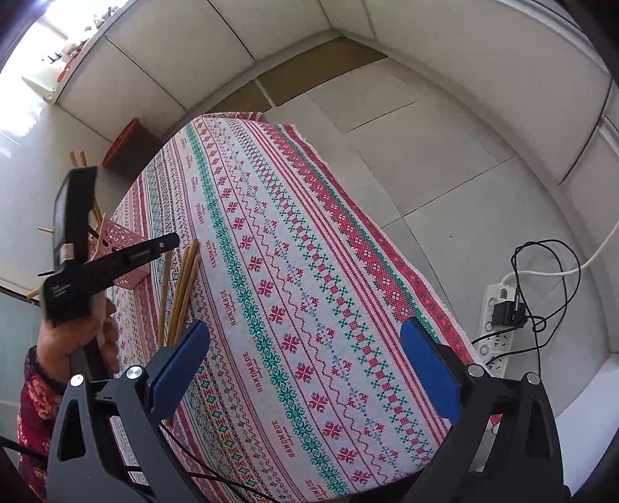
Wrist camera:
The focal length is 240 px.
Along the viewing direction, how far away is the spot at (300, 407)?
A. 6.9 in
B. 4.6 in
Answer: A
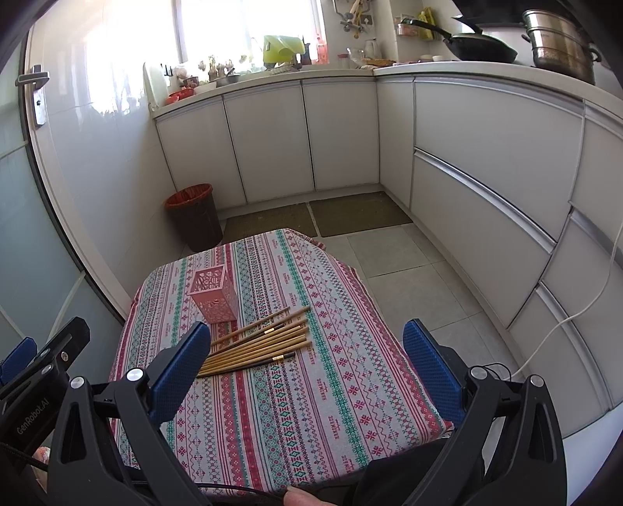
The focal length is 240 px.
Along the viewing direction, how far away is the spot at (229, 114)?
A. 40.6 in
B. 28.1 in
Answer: A
